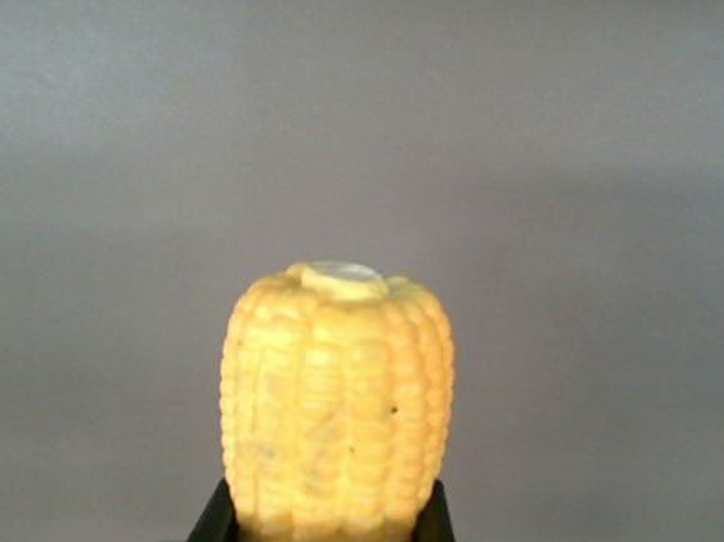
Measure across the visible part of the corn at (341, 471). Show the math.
Real size ≈ 4.4 cm
Endpoints: (225, 471), (439, 471)
Size in pixels = 439 − 225 = 214 px
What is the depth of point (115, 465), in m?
0.36
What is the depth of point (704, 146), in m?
0.31
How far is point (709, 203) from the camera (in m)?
0.32
